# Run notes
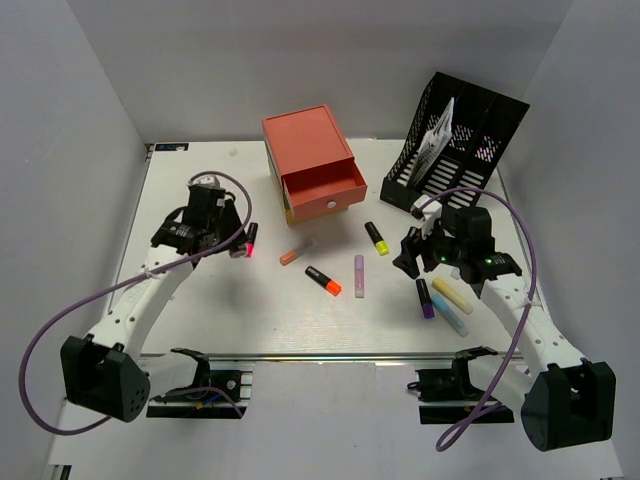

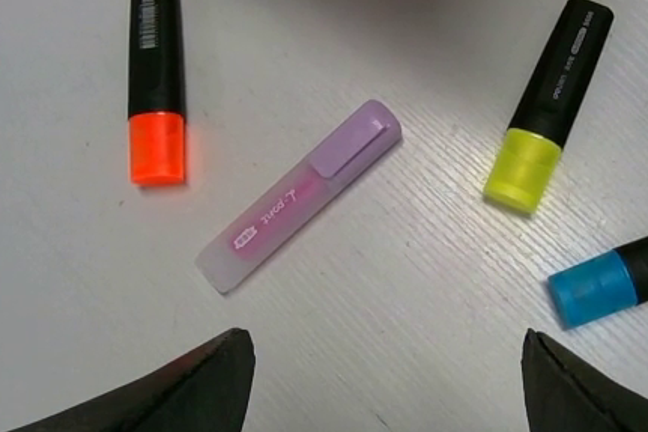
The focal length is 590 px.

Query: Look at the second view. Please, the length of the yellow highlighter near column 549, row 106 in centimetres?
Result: 10.7
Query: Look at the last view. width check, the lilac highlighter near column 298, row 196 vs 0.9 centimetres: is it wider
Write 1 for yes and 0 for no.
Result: 1
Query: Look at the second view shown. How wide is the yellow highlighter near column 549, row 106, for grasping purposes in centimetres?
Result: 2.6
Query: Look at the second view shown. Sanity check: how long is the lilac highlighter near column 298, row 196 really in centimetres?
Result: 11.8
